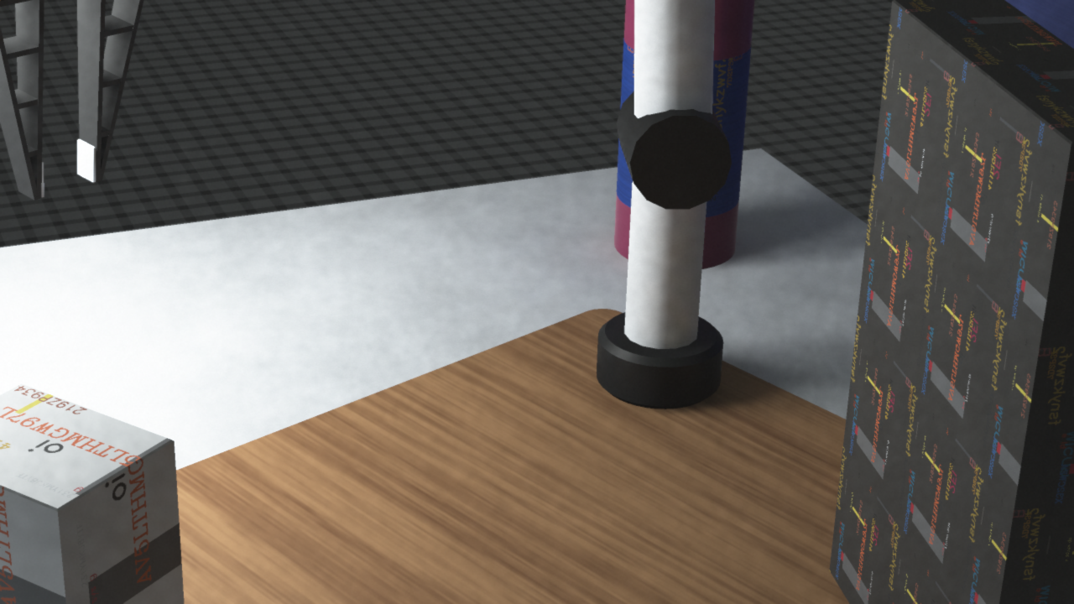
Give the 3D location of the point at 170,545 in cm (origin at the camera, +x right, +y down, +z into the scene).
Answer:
(-15.6, 10.4, 82.5)

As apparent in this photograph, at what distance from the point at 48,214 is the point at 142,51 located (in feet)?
2.985

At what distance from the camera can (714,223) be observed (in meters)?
1.364

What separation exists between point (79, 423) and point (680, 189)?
0.430 metres

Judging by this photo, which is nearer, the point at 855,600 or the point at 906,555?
the point at 906,555

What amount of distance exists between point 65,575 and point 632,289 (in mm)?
490

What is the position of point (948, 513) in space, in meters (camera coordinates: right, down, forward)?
(0.184, 0.095, 0.868)

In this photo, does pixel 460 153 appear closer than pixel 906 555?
No

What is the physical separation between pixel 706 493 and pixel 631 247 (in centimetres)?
16.4

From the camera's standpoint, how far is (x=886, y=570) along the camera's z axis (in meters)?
0.947

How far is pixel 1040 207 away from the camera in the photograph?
759mm

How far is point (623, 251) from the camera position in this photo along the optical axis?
4.562 ft

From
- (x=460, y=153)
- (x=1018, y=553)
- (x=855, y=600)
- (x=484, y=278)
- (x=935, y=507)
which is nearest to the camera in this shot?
(x=1018, y=553)

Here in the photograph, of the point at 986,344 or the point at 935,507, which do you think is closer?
the point at 986,344

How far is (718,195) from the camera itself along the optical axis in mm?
1355

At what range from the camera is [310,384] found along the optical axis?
3.949ft

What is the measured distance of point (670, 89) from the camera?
1.111 meters

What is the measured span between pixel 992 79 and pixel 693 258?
0.384 meters

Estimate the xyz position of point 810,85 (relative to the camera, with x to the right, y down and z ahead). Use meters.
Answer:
(0.589, -0.466, 4.171)

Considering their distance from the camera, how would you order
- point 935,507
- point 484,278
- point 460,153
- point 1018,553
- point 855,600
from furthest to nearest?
point 460,153, point 484,278, point 855,600, point 935,507, point 1018,553

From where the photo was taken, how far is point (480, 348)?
1254 mm

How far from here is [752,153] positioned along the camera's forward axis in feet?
5.198

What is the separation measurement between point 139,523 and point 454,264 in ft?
1.935
